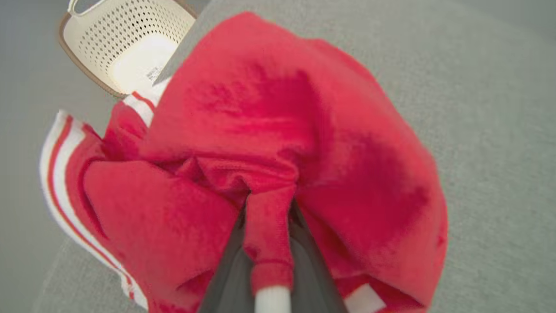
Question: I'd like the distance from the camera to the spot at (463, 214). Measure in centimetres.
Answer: 15 centimetres

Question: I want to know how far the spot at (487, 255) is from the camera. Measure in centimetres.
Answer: 15 centimetres

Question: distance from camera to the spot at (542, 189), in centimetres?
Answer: 16 centimetres

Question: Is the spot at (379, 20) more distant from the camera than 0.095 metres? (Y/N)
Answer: Y

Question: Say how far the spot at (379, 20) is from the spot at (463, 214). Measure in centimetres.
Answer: 18 centimetres

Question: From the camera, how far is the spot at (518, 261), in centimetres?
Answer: 14 centimetres

